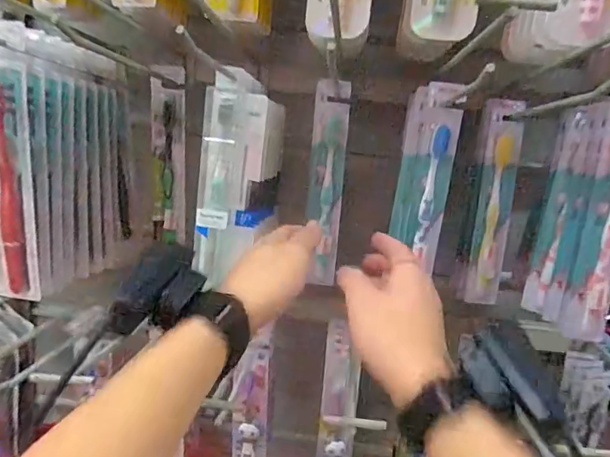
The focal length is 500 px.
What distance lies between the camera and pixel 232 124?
18.53 inches

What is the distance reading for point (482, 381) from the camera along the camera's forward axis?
285 mm

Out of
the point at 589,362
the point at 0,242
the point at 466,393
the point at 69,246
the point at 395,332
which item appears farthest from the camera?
the point at 589,362

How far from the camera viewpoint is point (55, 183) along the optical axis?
18.63 inches

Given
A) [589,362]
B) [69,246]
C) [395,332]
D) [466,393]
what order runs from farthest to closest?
[589,362]
[69,246]
[395,332]
[466,393]

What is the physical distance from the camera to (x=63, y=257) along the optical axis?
49.3 cm

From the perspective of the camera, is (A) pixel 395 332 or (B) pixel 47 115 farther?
(B) pixel 47 115

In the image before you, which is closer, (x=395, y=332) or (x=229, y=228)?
(x=395, y=332)

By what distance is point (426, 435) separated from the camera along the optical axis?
0.296 meters

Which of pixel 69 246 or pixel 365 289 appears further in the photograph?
pixel 69 246

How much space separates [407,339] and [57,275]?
349 millimetres

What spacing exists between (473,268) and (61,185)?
1.433ft

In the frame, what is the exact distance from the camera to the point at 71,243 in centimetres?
50.2

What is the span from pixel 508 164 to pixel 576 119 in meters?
0.081

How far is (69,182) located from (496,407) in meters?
0.427

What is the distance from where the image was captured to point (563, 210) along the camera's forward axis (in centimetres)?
51.7

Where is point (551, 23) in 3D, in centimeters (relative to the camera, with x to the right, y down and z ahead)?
(19.5, -16.2, 38.9)

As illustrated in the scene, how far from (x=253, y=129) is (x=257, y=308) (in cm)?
20.4

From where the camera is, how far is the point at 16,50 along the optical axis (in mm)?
408

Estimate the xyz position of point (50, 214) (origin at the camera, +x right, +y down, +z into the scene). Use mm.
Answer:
(-236, -13, 468)

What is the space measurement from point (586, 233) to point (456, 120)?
16.3 cm

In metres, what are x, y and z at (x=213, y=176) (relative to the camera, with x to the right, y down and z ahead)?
(-0.087, -0.049, 0.477)

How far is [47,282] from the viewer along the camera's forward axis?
1.560 ft
